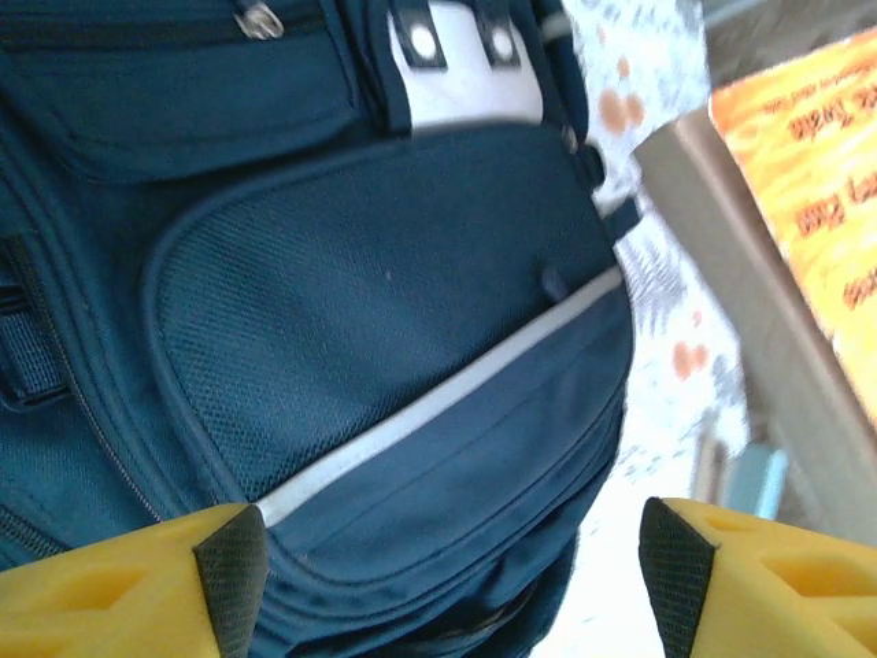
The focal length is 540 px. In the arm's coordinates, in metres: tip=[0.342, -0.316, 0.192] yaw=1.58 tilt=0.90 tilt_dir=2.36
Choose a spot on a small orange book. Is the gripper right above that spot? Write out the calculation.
Small orange book: at (796, 124)
Where the gripper would land: (239, 473)
Offset right in the image ≈ 0.101 m
Offset up in the image ≈ 0.096 m
Image right, in the arm's axes = (cos(yaw), sin(yaw)) = (cos(1.58), sin(1.58)) = (-0.009, 1.000)
Image up, in the arm's axes = (-sin(yaw), cos(yaw)) = (-1.000, -0.009)
Move = offset right × image right + offset up × image up = 0.101 × (-0.009, 1.000) + 0.096 × (-1.000, -0.009) = (-0.097, 0.100) m
Target = tip + move = (0.342, -0.316) + (-0.097, 0.100) = (0.245, -0.216) m
Distance to move = √((-0.097)² + 0.100²) = 0.139 m
Lined up (within 0.02 m)? 0.139 ≥ 0.02, so no
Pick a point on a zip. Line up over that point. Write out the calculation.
Zip: at (22, 266)
Where the gripper would land: (239, 473)
Offset right in the image ≈ -0.058 m
Offset up in the image ≈ 0.061 m
Image right, in the arm's axes = (cos(yaw), sin(yaw)) = (cos(1.58), sin(1.58)) = (-0.009, 1.000)
Image up, in the arm's axes = (-sin(yaw), cos(yaw)) = (-1.000, -0.009)
Move = offset right × image right + offset up × image up = -0.058 × (-0.009, 1.000) + 0.061 × (-1.000, -0.009) = (-0.060, -0.059) m
Target = tip + move = (0.342, -0.316) + (-0.060, -0.059) = (0.282, -0.375) m
Distance to move = √((-0.060)² + (-0.059)²) = 0.084 m
Lined up before the move (within 0.02 m)? 0.084 ≥ 0.02, so no
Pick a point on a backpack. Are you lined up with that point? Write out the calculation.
Backpack: at (311, 280)
Where the gripper would land: (239, 473)
Offset right in the image ≈ 0.021 m
Offset up in the image ≈ 0.064 m
Image right, in the arm's axes = (cos(yaw), sin(yaw)) = (cos(1.58), sin(1.58)) = (-0.009, 1.000)
Image up, in the arm's axes = (-sin(yaw), cos(yaw)) = (-1.000, -0.009)
Move = offset right × image right + offset up × image up = 0.021 × (-0.009, 1.000) + 0.064 × (-1.000, -0.009) = (-0.064, 0.020) m
Target = tip + move = (0.342, -0.316) + (-0.064, 0.020) = (0.278, -0.296) m
Distance to move = √((-0.064)² + 0.020²) = 0.067 m
Lined up (within 0.02 m)? 0.067 ≥ 0.02, so no
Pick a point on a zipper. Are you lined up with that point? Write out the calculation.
Zipper: at (256, 23)
Where the gripper would land: (239, 473)
Offset right in the image ≈ 0.000 m
Offset up in the image ≈ 0.158 m
Image right, in the arm's axes = (cos(yaw), sin(yaw)) = (cos(1.58), sin(1.58)) = (-0.009, 1.000)
Image up, in the arm's axes = (-sin(yaw), cos(yaw)) = (-1.000, -0.009)
Move = offset right × image right + offset up × image up = 0.000 × (-0.009, 1.000) + 0.158 × (-1.000, -0.009) = (-0.158, -0.001) m
Target = tip + move = (0.342, -0.316) + (-0.158, -0.001) = (0.184, -0.317) m
Distance to move = √((-0.158)² + (-0.001)²) = 0.158 m
Lined up (within 0.02 m)? 0.158 ≥ 0.02, so no
